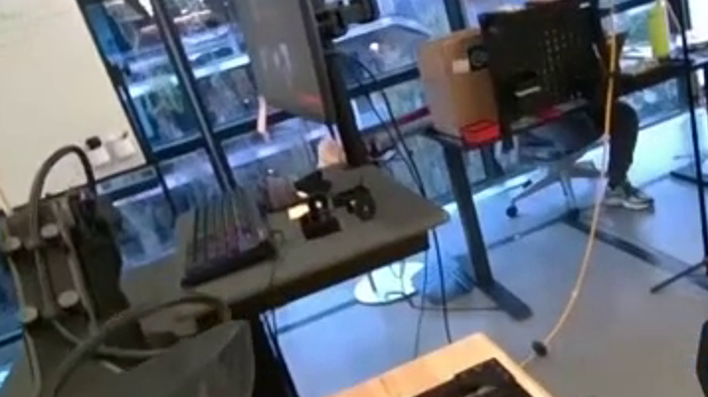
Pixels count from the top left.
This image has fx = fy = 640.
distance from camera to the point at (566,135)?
3.165 m.

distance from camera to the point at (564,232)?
3.181 m.

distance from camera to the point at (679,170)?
3.421 m.

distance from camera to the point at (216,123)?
3.565 m.

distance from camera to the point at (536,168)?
3.614 m.

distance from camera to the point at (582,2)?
2.354 m.

